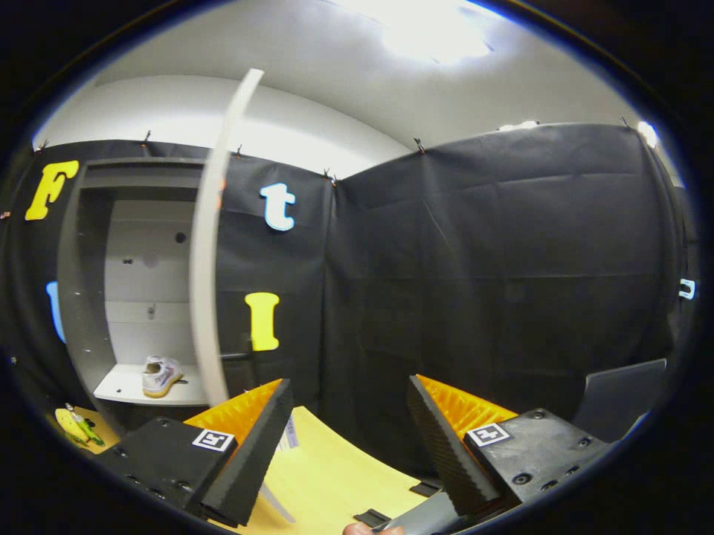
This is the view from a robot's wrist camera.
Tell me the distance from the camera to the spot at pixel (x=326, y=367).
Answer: Looks like 1133 mm.
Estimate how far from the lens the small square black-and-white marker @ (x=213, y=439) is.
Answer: Maybe 54 mm.
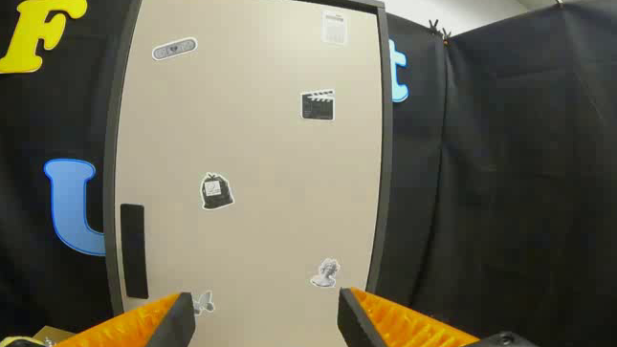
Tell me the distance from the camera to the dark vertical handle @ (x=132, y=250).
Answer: Looks like 330 mm.
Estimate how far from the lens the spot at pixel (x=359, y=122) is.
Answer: Maybe 394 mm.
